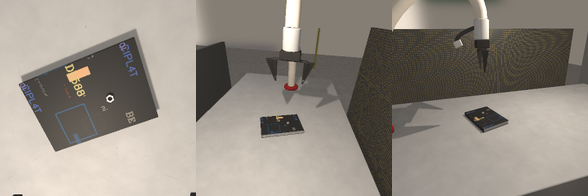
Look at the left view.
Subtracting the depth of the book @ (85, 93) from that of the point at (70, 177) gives 2 inches.
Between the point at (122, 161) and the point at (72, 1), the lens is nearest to the point at (72, 1).
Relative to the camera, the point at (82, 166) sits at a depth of 13 inches.
